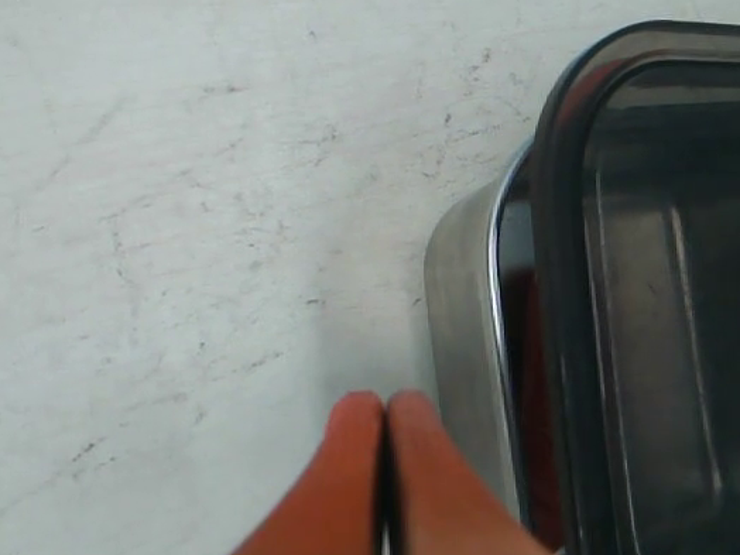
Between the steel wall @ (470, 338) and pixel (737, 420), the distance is 5.0 in.
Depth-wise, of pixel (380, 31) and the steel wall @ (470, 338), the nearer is the steel wall @ (470, 338).
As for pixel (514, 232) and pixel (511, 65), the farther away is pixel (511, 65).
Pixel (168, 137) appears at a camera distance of 7.7 in.
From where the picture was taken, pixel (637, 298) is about 9.7 in away.
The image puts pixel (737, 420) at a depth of 9.6 in.
